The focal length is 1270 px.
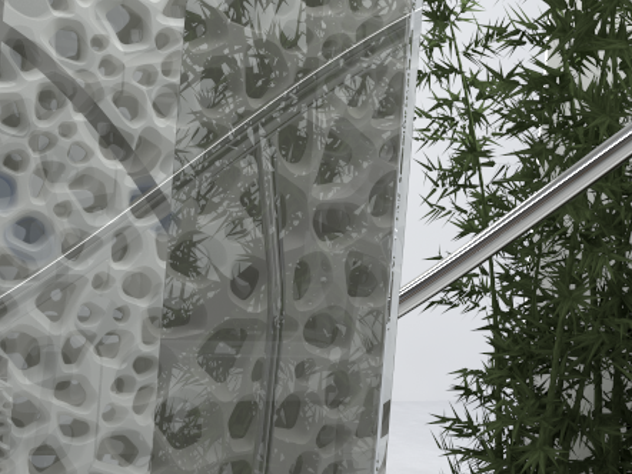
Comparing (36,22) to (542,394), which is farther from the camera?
(542,394)

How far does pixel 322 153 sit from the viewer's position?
1604 millimetres

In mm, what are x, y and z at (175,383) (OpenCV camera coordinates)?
(-165, 174, 1529)

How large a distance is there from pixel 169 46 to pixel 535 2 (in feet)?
30.1

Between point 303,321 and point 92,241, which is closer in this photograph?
point 92,241

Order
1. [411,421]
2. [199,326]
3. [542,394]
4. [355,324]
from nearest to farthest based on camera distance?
1. [199,326]
2. [355,324]
3. [542,394]
4. [411,421]

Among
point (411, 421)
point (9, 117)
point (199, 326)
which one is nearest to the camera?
point (9, 117)

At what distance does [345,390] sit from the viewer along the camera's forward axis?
1.64 m

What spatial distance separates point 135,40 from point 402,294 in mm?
1539

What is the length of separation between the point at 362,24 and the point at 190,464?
1.93 ft

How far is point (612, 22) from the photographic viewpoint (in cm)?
397

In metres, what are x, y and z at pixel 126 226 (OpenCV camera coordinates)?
(-0.22, -0.01, 1.49)

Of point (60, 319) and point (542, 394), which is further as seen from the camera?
point (542, 394)

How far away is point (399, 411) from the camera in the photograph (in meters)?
9.35

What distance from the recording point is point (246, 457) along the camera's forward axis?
1578 mm

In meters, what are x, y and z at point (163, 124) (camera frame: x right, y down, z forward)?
(-0.18, -0.13, 1.51)

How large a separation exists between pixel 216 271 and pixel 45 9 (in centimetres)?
36

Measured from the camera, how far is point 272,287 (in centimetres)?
158

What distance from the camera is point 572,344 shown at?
4.56m

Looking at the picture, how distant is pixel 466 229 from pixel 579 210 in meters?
1.80

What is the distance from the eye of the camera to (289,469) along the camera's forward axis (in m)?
1.61

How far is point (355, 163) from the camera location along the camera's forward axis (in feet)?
5.34

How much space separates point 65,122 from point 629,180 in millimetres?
3303
